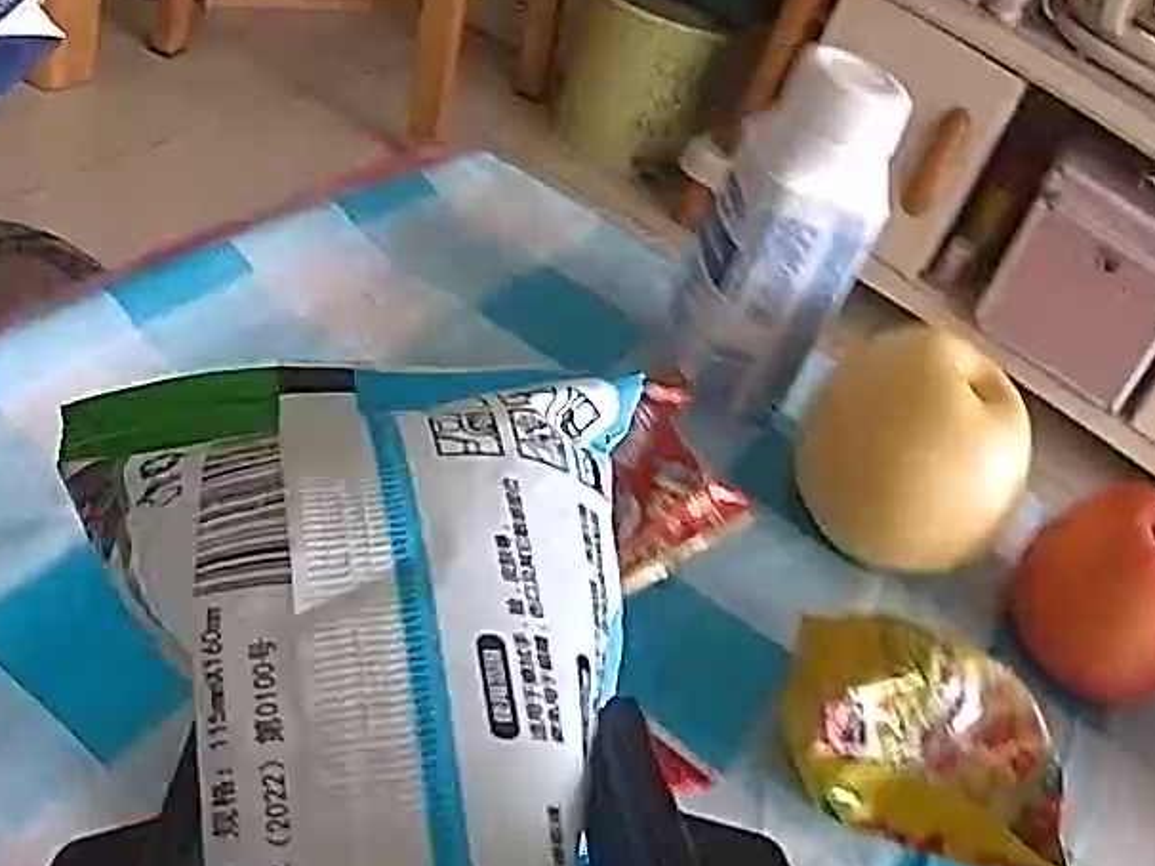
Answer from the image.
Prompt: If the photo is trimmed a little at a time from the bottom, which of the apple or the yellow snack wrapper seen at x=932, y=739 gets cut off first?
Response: the yellow snack wrapper

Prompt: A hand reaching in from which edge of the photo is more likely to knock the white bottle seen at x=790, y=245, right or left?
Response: right

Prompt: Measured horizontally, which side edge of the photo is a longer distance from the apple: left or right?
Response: left

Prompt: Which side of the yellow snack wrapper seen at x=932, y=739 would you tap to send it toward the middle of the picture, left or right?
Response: right

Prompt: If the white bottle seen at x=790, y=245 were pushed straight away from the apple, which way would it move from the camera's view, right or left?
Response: left

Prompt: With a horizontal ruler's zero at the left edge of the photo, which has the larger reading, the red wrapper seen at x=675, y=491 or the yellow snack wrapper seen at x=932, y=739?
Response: the yellow snack wrapper

